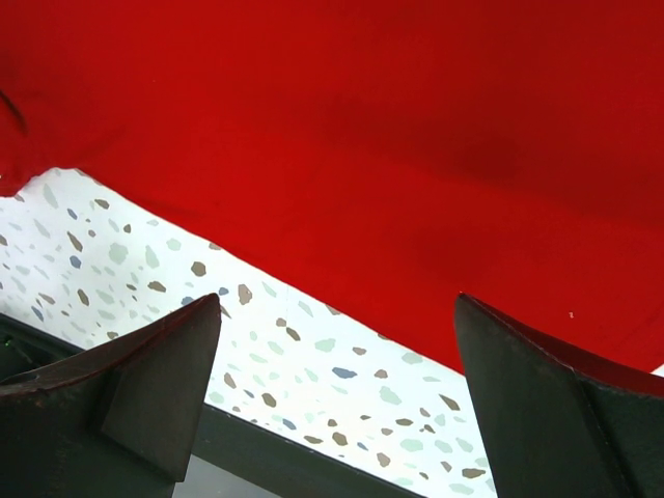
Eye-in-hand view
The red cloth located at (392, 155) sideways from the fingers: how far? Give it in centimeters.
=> right 2.7 centimeters
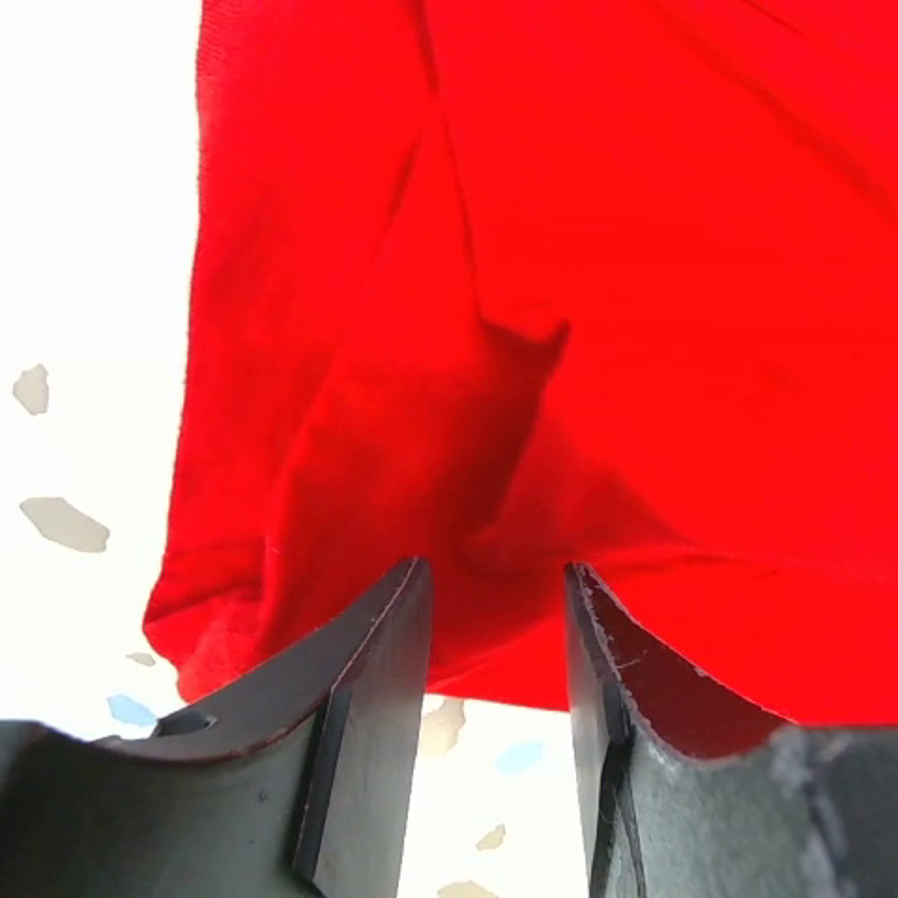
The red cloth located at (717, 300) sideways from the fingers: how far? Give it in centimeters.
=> right 4.8 centimeters
